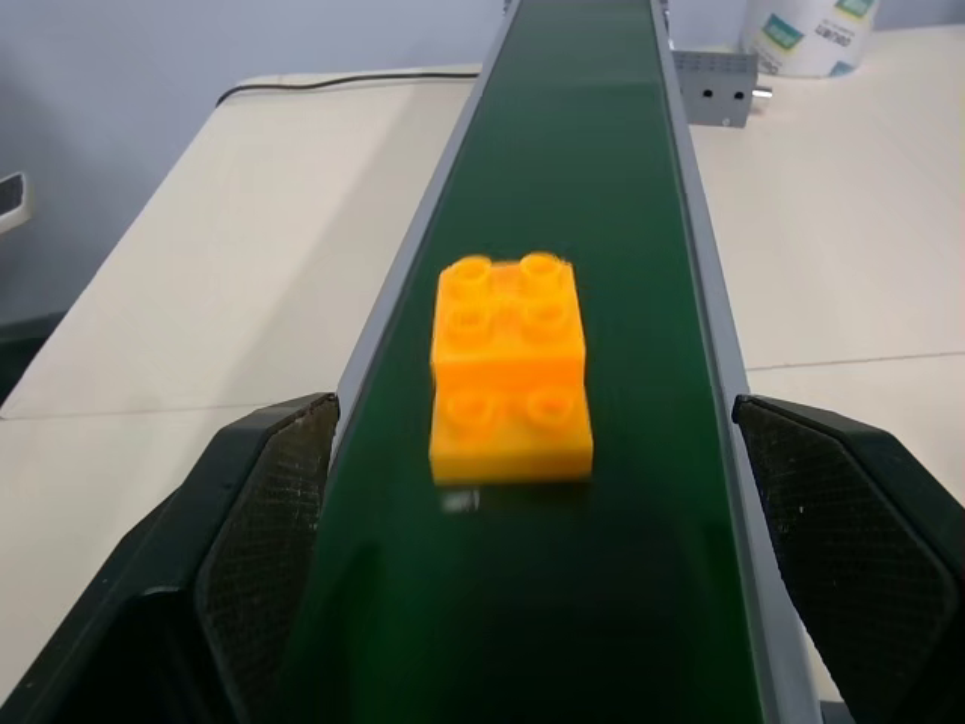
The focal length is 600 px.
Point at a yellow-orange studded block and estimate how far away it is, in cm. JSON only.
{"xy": [510, 367], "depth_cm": 11.3}
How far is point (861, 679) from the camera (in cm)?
6.8
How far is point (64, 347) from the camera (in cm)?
29.3
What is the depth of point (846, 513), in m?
0.071
